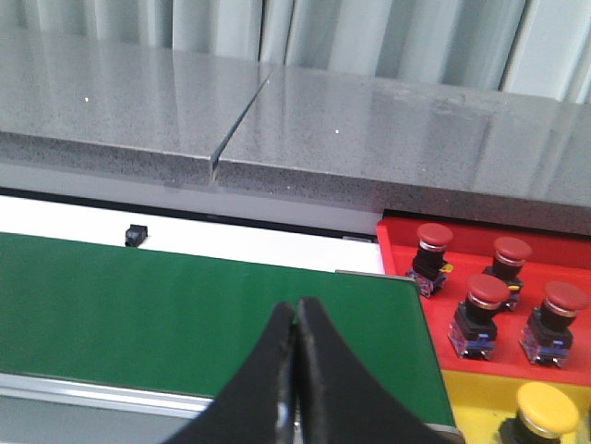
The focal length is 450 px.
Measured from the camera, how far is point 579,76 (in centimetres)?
108.0

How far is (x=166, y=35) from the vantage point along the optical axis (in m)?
1.16

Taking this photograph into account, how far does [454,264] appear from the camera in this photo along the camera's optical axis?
0.58m

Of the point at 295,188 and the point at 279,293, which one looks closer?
the point at 279,293

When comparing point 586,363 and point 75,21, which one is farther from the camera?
point 75,21

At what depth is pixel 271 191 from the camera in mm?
573

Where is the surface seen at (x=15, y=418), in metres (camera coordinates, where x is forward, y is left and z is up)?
(0.311, 0.189, -0.141)

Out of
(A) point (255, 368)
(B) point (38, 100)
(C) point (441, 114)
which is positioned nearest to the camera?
(A) point (255, 368)

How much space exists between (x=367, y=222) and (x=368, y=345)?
0.27 metres

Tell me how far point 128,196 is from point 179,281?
0.27 meters

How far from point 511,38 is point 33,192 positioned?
1.06 m

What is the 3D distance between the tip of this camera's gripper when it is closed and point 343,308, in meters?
0.27

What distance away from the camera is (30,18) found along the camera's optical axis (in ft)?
3.90

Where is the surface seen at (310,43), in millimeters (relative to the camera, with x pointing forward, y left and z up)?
(1140, -45, 417)

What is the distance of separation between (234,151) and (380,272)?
238mm

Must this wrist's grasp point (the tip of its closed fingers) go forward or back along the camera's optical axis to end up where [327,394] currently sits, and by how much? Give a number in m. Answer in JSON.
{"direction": "back", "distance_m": 0.044}

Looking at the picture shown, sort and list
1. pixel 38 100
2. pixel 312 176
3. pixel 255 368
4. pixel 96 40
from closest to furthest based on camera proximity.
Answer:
pixel 255 368
pixel 312 176
pixel 38 100
pixel 96 40

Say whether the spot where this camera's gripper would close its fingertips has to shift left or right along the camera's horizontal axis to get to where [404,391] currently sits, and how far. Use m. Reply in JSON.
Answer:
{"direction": "right", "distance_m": 0.073}

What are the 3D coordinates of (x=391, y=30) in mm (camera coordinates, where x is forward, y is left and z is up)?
(1133, -246, 446)

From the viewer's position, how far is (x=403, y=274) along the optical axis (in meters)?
0.55

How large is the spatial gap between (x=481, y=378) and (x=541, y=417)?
90 mm

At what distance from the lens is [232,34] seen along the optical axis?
1116 mm

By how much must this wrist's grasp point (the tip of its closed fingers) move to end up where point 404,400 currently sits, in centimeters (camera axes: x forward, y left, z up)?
(18.8, -7.2, -9.4)

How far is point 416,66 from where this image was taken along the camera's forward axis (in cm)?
117.2

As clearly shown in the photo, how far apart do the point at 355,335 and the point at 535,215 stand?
1.091ft

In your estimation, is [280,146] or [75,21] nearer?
[280,146]

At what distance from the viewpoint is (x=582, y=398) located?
38.4cm
